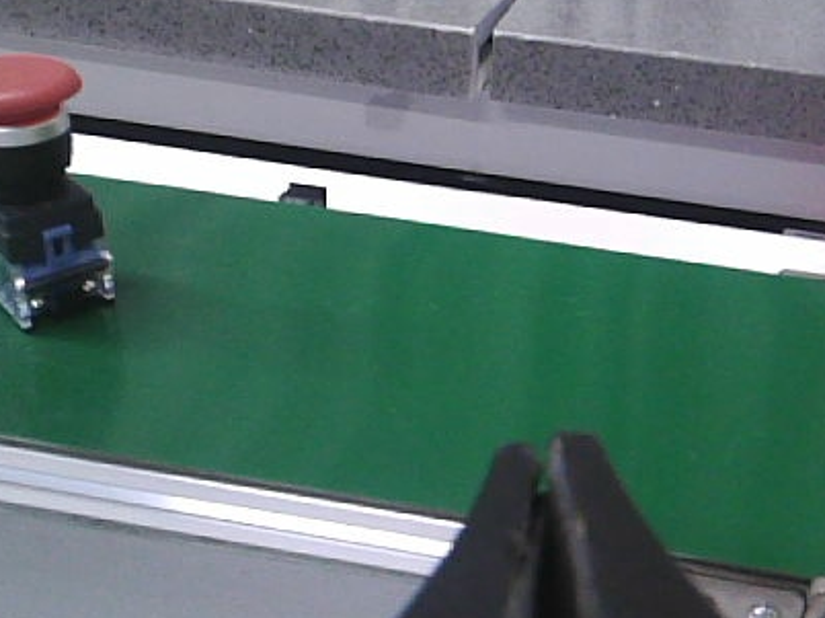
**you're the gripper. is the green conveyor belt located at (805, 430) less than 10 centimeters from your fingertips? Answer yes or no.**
no

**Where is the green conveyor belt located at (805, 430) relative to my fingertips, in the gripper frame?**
The hand-frame displacement from the fingertips to the green conveyor belt located at (805, 430) is 7.4 centimeters to the right, 8.4 centimeters down and 16.1 centimeters forward.

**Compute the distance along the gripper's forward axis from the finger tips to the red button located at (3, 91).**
Moving straight along its axis, the tool tip reaches the level of the red button located at (3, 91) after 17.0 centimeters.

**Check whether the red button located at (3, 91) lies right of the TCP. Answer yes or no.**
no

